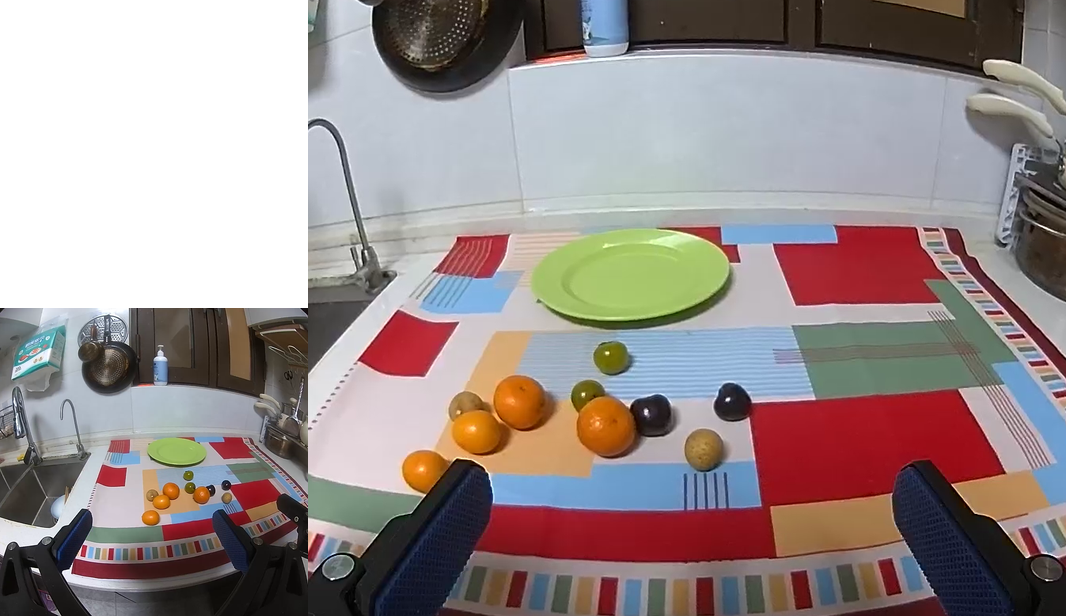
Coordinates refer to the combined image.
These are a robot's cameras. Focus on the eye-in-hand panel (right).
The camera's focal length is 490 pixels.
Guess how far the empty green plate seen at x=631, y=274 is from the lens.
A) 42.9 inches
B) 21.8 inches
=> B)
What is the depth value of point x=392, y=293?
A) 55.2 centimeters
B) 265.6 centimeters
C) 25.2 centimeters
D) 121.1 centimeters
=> A)
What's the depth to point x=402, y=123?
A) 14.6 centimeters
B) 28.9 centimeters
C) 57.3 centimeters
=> C)
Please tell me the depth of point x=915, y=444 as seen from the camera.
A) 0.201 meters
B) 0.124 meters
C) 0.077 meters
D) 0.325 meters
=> D)
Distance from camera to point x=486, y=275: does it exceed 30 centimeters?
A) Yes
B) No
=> A)
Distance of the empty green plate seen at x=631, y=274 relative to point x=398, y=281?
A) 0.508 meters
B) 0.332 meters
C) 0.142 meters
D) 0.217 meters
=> B)
